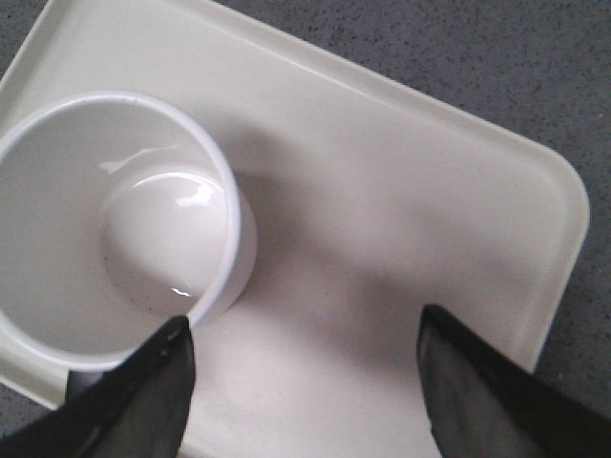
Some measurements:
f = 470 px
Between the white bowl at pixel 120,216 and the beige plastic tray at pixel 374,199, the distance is 0.134 m.
